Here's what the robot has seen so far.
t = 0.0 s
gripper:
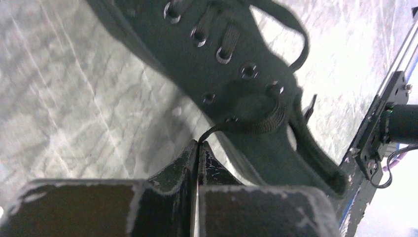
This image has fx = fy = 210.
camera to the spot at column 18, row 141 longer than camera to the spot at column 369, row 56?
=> no
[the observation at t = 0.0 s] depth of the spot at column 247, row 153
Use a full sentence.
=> As far as I can tell, the spot at column 247, row 153 is 144 mm from the camera.
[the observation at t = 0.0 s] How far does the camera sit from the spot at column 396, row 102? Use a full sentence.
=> The z-distance from the camera to the spot at column 396, row 102 is 344 mm.
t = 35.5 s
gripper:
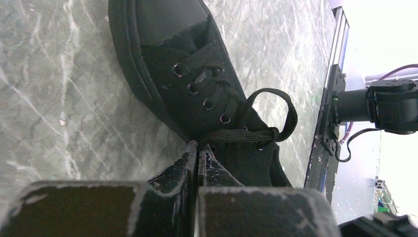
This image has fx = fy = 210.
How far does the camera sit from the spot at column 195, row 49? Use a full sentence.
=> The spot at column 195, row 49 has a depth from the camera of 147 mm.
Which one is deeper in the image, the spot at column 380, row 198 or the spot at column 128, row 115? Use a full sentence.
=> Of the spot at column 128, row 115 and the spot at column 380, row 198, the camera is farther from the spot at column 380, row 198.
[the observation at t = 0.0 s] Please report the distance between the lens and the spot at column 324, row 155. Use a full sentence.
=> The estimated depth of the spot at column 324, row 155 from the camera is 160 mm.
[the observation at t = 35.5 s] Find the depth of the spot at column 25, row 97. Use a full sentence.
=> Measured from the camera, the spot at column 25, row 97 is 118 mm away.
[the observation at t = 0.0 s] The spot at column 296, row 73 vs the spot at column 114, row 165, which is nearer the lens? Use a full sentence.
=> The spot at column 296, row 73 and the spot at column 114, row 165 differ in depth, and the closer of them is the spot at column 114, row 165.
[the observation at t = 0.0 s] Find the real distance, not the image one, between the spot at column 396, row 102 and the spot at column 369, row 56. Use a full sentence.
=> The spot at column 369, row 56 lies at a distance from the spot at column 396, row 102 of about 95 mm.
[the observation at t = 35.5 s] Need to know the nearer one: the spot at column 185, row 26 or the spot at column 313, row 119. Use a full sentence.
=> Comparing the spot at column 185, row 26 with the spot at column 313, row 119, the nearer to the camera is the spot at column 185, row 26.
